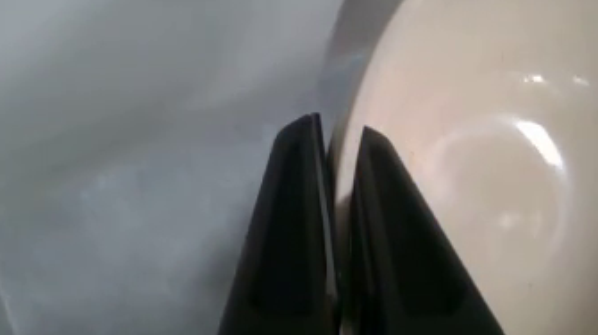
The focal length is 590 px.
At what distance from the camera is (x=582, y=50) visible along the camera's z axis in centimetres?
16.7

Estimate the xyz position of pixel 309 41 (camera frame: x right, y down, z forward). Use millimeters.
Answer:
(8, -100, 466)

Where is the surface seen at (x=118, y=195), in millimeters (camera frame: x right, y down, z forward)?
(-219, 33, 700)

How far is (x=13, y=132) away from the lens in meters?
0.370

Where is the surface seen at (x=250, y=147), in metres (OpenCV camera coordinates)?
(-0.060, -0.025, 0.723)

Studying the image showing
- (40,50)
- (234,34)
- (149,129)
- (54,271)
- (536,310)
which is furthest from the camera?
(54,271)

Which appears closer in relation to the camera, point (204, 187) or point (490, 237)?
point (490, 237)

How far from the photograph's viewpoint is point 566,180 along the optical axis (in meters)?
0.180

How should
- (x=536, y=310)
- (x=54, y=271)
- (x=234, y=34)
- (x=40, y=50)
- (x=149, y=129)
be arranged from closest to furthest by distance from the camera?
(x=536, y=310), (x=40, y=50), (x=234, y=34), (x=149, y=129), (x=54, y=271)

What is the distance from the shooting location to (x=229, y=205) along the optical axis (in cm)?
71.8

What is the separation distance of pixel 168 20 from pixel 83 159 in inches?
10.76

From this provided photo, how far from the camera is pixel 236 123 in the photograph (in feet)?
2.292

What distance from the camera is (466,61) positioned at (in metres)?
0.163

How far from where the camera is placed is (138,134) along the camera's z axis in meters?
0.530

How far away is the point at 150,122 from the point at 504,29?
38.9 centimetres

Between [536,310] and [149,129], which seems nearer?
[536,310]

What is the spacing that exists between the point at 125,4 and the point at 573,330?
0.730 ft

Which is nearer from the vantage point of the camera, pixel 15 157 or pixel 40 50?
pixel 40 50

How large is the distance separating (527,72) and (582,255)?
2.35 inches

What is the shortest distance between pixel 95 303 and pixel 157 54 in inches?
17.81

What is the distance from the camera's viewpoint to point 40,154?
453 millimetres

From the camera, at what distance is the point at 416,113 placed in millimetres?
163

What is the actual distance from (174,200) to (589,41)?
59.8 cm
